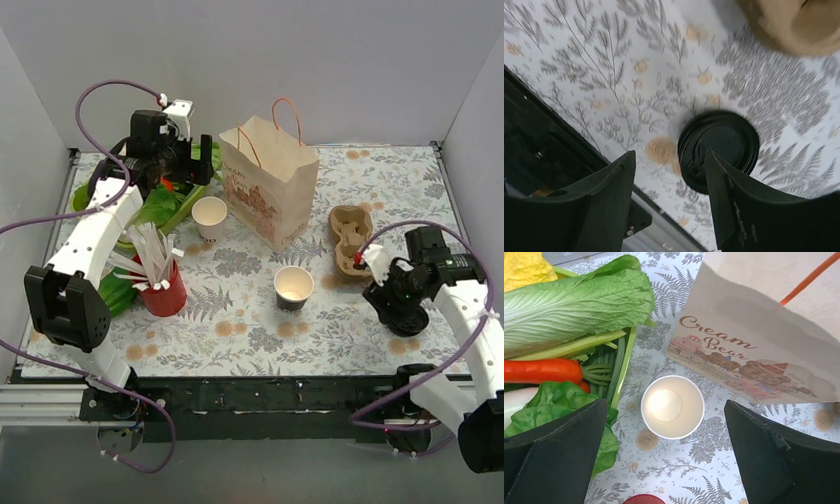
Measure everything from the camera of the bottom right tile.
(1) Give the along-axis distance from the fingertip plane to the brown paper bag at pixel (x=766, y=331).
[A] 13.7 centimetres [B] 6.2 centimetres [C] 2.8 centimetres
Solution: [B] 6.2 centimetres
(2) How far is the lidless white cup at pixel (x=672, y=406) displaced sideways from the gripper fingers?
Solution: 0.9 centimetres to the right
(3) Please say if the brown paper bag at pixel (x=766, y=331) is on the left or right of the tool.
[A] right [B] left
Solution: [A] right
(4) Moving forward 6 centimetres along where it's aimed, does the hand stay short of the lidless white cup at pixel (x=672, y=406)?
[A] Yes [B] No
Solution: [A] Yes
